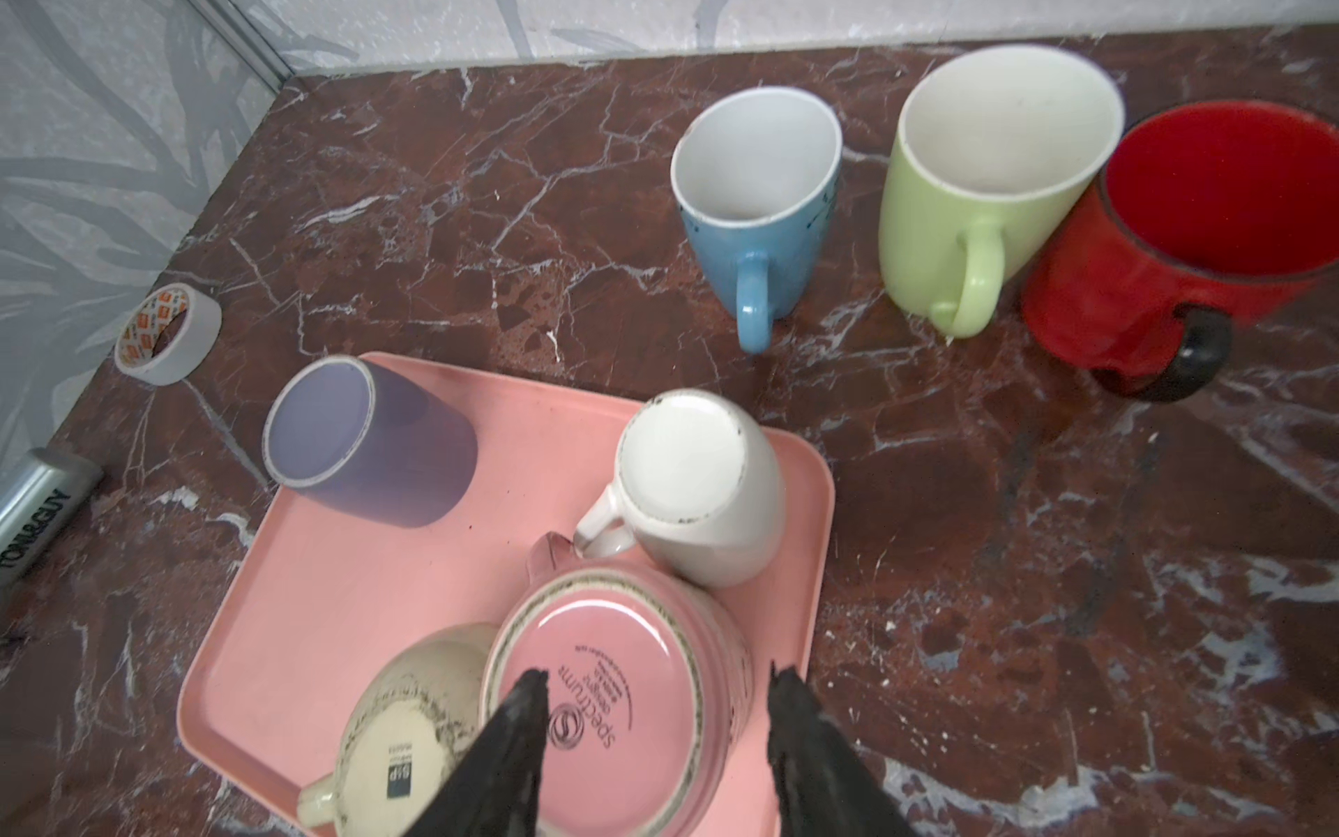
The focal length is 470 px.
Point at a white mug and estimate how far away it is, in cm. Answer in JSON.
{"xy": [689, 471], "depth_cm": 18.1}
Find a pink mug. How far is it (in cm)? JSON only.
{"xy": [623, 646], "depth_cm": 15.5}
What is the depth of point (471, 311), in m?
0.383
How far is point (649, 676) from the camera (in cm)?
14.9
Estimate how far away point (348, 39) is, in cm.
56.5
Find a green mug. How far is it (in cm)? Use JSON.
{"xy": [992, 159], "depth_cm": 24.5}
